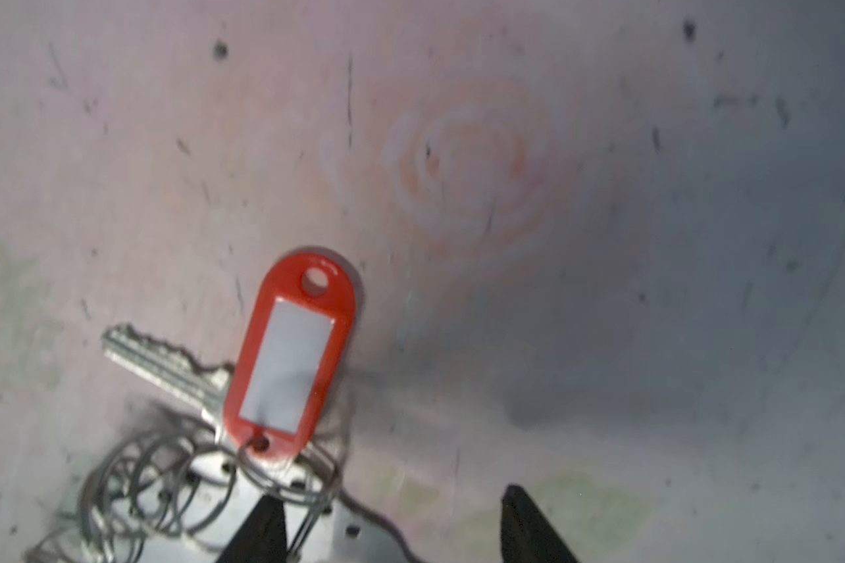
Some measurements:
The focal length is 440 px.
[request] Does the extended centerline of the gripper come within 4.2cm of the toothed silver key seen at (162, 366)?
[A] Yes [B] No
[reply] B
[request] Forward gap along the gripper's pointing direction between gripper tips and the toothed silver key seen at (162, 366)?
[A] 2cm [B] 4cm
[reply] A
